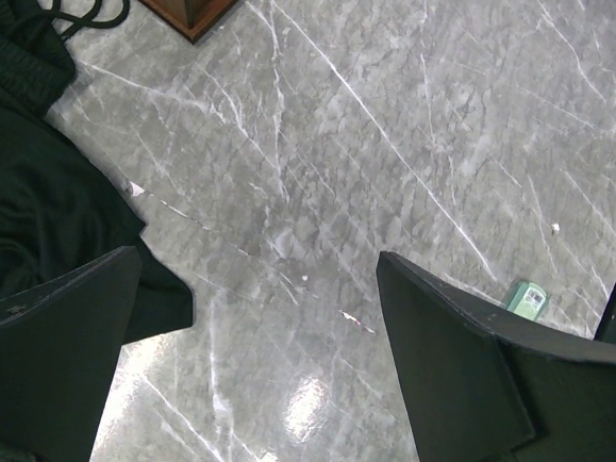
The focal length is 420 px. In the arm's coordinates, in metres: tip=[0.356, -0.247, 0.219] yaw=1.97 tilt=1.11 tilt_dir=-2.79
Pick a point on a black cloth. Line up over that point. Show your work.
Black cloth: pixel (26, 211)
Going straight down, the gripper lands at: (244, 284)
Gap right in the picture: about -0.163 m
Gap up in the picture: about 0.048 m
Picture right, in the arm's axes = (cos(yaw), sin(yaw)) = (cos(1.97), sin(1.97)) = (-0.389, 0.921)
Picture up, in the arm's axes = (-sin(yaw), cos(yaw)) = (-0.921, -0.389)
Move = gap right * picture right + gap up * picture up = -0.163 * (-0.389, 0.921) + 0.048 * (-0.921, -0.389) = (0.019, -0.169) m
Goal = tip + move = (0.356, -0.247) + (0.019, -0.169) = (0.375, -0.416) m
Distance to move = sqrt(0.019^2 + (-0.169)^2) = 0.170 m
Lined up before the move (within 0.02 m)? 0.170 >= 0.02, so no
